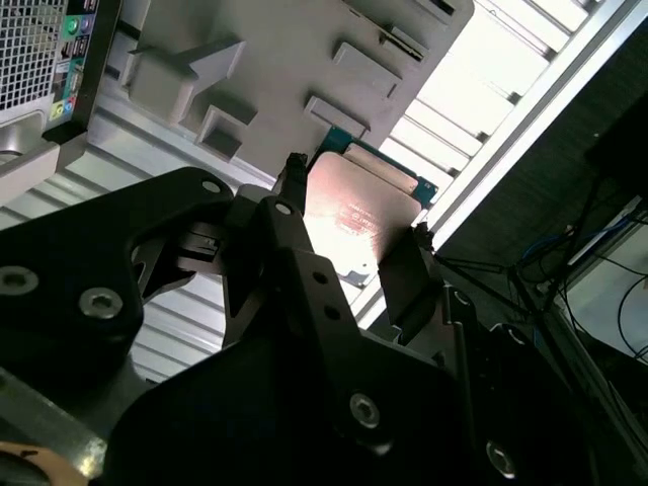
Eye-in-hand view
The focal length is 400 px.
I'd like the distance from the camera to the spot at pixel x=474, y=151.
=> 36.4cm
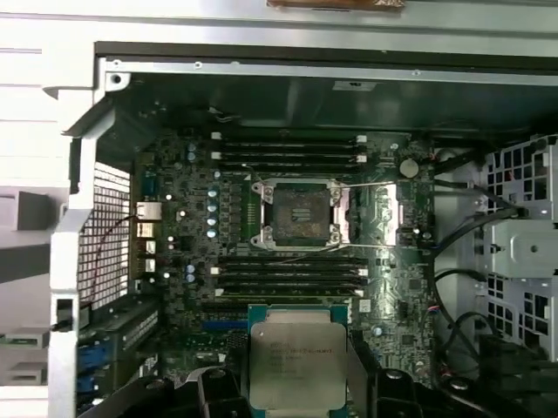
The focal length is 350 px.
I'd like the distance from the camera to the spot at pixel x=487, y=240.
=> 29.2cm
